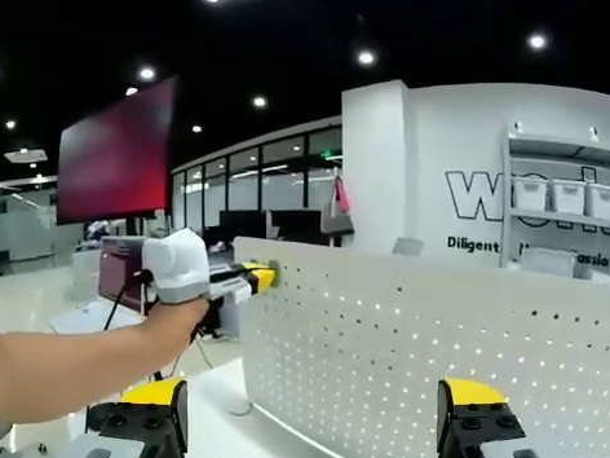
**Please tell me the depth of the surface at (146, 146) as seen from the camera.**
Roughly 57.2 centimetres from the viewpoint.

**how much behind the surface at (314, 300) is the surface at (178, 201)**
Around 542.7 centimetres deeper.

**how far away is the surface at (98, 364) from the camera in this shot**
Depth: 20.0 centimetres.

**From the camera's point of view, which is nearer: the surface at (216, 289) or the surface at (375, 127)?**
Closer: the surface at (216, 289)

